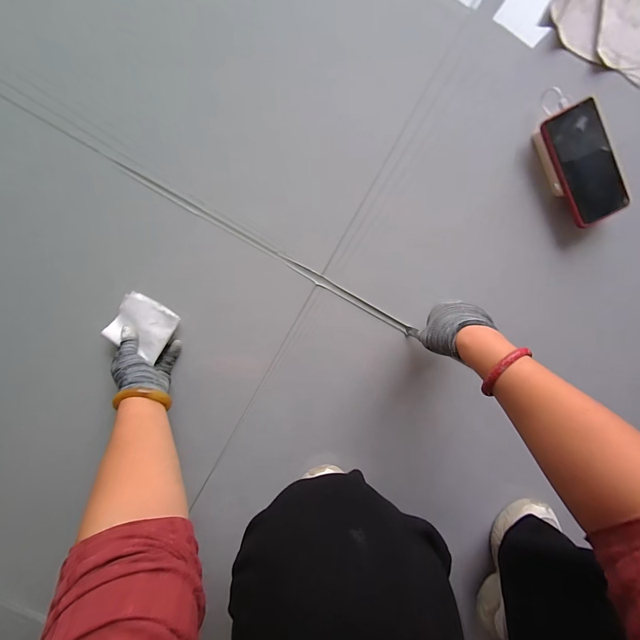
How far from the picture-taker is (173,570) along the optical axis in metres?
0.235

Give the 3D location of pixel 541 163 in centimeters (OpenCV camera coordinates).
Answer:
(33.3, -23.5, 47.0)

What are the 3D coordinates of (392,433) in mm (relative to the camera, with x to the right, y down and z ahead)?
(122, 189, 522)

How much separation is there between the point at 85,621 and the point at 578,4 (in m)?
0.850

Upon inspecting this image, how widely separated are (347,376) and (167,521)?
0.319 meters

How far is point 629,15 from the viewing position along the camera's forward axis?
443 mm

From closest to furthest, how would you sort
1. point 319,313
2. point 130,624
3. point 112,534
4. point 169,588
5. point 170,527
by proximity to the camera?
point 130,624
point 169,588
point 112,534
point 170,527
point 319,313

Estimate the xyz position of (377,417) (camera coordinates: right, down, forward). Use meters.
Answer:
(0.097, 0.164, 0.526)

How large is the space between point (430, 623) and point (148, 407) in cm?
36.7

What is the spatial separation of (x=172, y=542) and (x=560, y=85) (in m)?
0.718

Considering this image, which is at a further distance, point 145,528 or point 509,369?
point 509,369

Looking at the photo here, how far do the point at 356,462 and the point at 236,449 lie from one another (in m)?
0.200

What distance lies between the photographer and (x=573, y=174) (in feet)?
1.464

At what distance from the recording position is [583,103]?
1.415 ft

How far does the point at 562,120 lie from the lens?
0.438 meters

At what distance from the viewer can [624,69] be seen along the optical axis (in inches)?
18.12

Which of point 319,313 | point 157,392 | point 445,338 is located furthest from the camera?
point 319,313

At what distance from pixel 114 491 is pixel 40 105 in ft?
1.848

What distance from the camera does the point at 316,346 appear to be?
51.7 centimetres

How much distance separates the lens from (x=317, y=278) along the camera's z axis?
50.0cm

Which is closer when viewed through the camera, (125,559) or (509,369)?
(125,559)

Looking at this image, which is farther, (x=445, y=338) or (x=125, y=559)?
(x=445, y=338)

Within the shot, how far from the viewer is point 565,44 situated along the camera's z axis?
44.9cm
